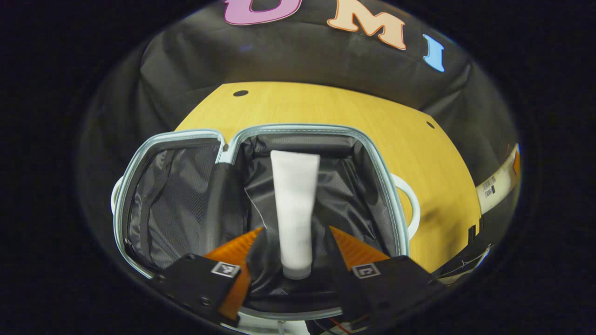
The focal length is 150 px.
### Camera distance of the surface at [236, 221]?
Around 6.6 in.

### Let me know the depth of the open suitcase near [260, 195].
Around 8.6 in.

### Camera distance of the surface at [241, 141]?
Around 8.3 in.

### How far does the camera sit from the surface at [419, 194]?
Around 10.7 in.

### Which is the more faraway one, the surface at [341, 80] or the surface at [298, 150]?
The surface at [341, 80].

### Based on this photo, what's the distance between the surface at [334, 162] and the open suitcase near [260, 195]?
Around 5.5 in.

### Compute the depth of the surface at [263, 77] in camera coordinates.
Around 18.5 in.

